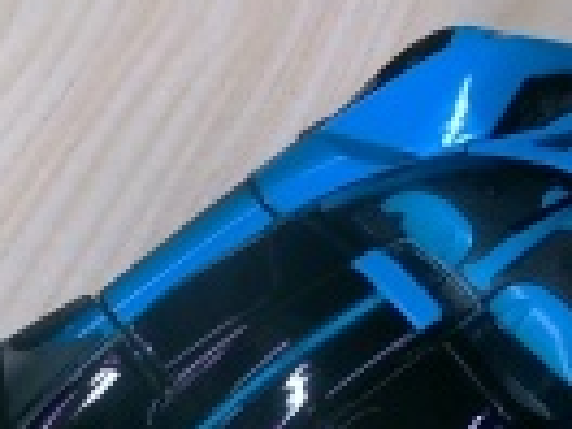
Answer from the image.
which one is more distant pixel <392, 331> or pixel <6, 231>
Tell me briefly. Pixel <6, 231> is deeper.
Tell me which of pixel <32, 15> and pixel <435, 379> is more distant from the lens. Tell me briefly. Pixel <32, 15> sits farther back.
Estimate how far from the lens pixel <210, 361> is. Tell me briefly. 9.9 cm from the camera.
